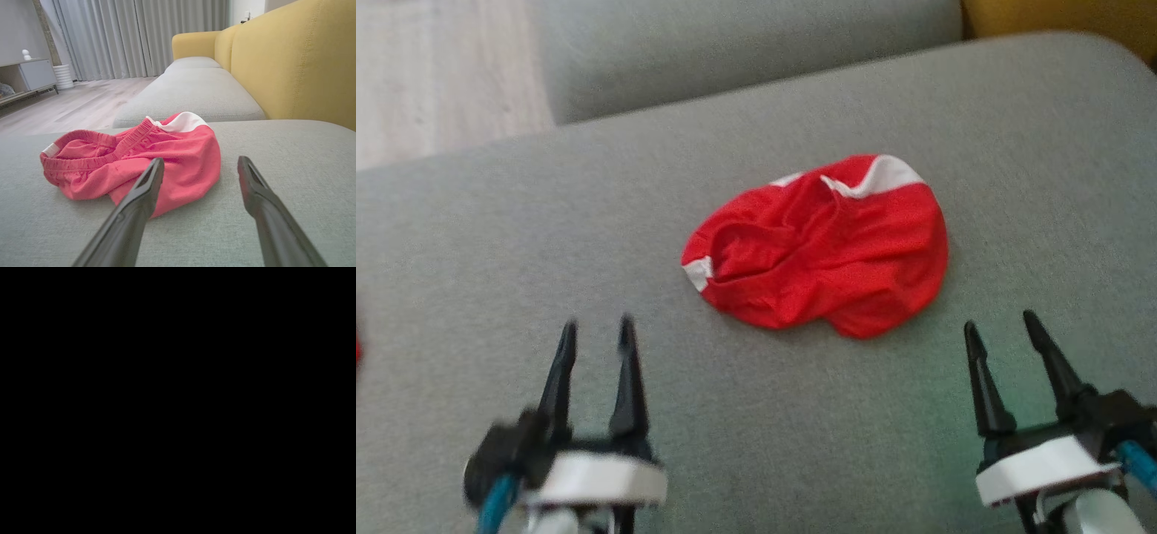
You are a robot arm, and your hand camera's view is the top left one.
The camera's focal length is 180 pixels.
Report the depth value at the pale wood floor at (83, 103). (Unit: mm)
2233 millimetres
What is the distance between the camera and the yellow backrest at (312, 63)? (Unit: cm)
48.3 centimetres
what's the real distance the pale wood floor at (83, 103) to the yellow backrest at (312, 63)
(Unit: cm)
227.3 centimetres
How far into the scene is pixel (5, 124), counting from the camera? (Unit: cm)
185.8 centimetres
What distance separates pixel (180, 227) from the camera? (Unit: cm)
18.8 centimetres
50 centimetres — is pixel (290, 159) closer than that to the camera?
yep
